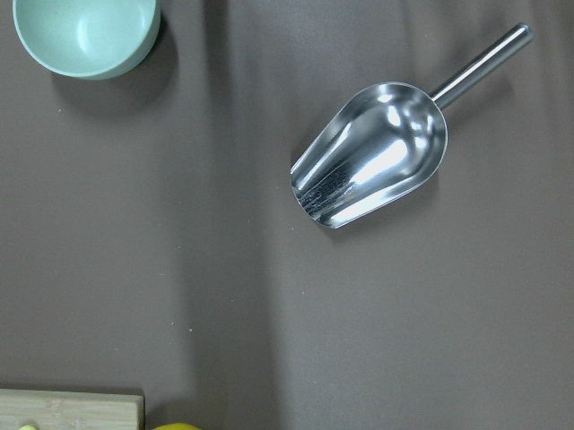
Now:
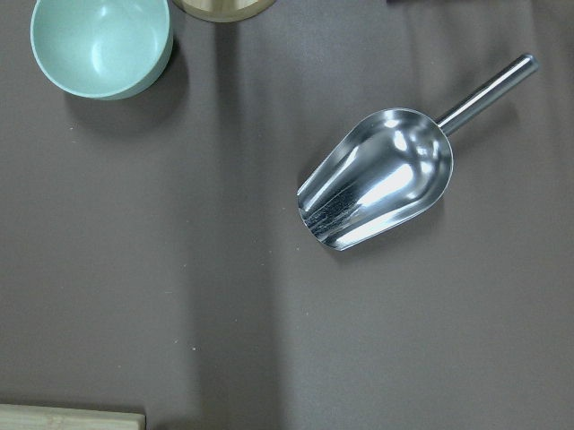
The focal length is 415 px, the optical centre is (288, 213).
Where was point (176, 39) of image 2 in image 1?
[163, 16]
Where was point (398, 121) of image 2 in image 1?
[392, 95]
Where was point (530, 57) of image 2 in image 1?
[525, 27]
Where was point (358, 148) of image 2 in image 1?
[351, 124]
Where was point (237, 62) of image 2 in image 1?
[226, 38]
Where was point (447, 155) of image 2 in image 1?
[442, 129]
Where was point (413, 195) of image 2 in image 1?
[408, 171]
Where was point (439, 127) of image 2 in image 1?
[432, 101]
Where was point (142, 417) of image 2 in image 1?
[140, 398]
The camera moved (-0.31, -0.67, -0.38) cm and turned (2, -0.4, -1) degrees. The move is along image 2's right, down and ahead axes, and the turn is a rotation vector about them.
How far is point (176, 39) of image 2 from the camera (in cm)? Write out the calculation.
Same point in image 1: (163, 16)
Lens distortion: small
Without the rotation = (163, 16) rotated by (-2, 0.4, 1) degrees = (171, 32)
Parallax in y = 32 - 39 = -7 px, too small to triangulate
Depth by eye ≈ 43.1 cm
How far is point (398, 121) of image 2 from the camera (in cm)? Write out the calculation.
Same point in image 1: (392, 95)
Lens distortion: small
Without the rotation = (392, 95) rotated by (-2, 0.4, 1) degrees = (396, 112)
Parallax in y = 112 - 121 = -9 px, too small to triangulate
Depth by eye ≈ 36.8 cm
